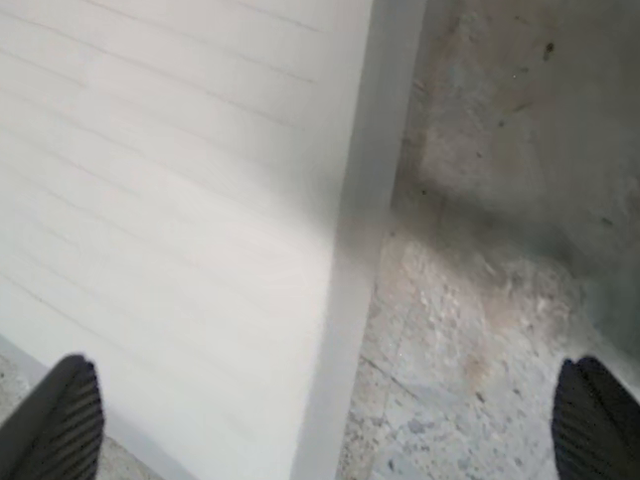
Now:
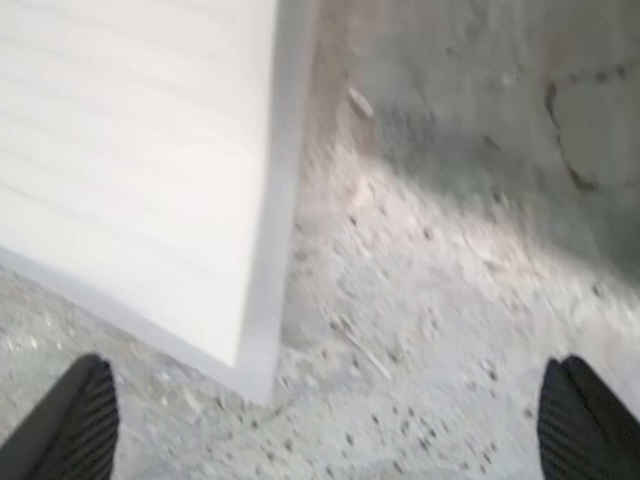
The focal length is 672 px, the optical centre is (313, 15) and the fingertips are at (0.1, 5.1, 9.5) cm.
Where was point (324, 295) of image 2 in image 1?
[443, 475]
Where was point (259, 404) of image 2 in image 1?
out of view
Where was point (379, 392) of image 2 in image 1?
out of view
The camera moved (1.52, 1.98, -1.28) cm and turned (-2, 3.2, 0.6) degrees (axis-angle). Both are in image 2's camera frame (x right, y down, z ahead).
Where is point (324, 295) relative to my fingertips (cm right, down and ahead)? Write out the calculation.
In image 1: (443, 475)
Lens distortion: small
Corrected for the turn = (443, 475) rotated by (2, -3.2, -0.6) degrees = (406, 436)
Disparity in y = 436 - 295 = 141 px
Pixels from centre = 436 - 15 = 421 px
Depth = (focal length * move down - pixels from centre * move ahead) / disparity = (672 * 1.98 - 421 * (-1.28)) / 141 = (1330.56 - (-538.88)) / 141 = 1869.44 / 141 = 13.3 cm
Right of the camera ~ 0.2 cm
Down from the camera ~ 5.2 cm
From the fingertips = (right, down, depth) - fingertips = (0.2, 5.2, 13.3) - (0.1, 5.1, 9.5) = (0.1, 0.1, 3.8) cm
Between the fingers? no
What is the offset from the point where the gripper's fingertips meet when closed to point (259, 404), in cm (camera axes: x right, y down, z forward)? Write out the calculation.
In image 1: out of view, so can't triangulate
Depth by eye ~ 15.1 cm
Right of the camera ~ -1.2 cm
Down from the camera ~ 8.2 cm
From the fingertips = (right, down, depth) - fingertips = (-1.2, 8.2, 15.1) - (0.1, 5.1, 9.5) = (-1.3, 3.1, 5.6) cm
Between the fingers? no
